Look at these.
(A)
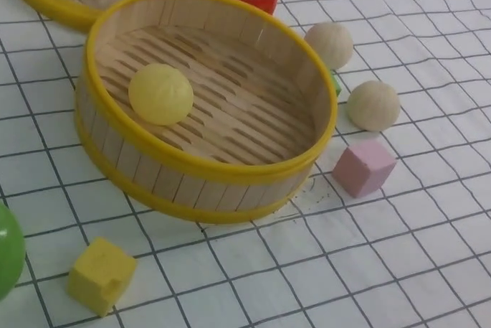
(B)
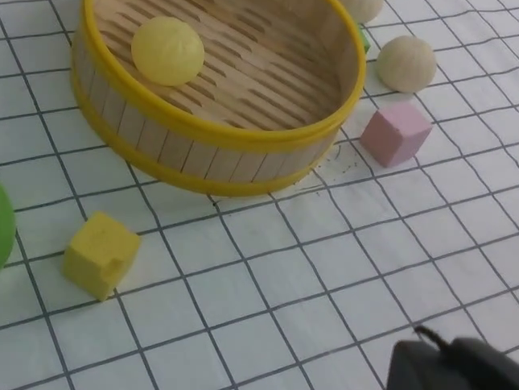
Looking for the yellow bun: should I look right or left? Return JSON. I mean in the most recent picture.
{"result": "left"}
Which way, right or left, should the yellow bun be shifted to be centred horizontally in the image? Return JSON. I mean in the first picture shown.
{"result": "right"}
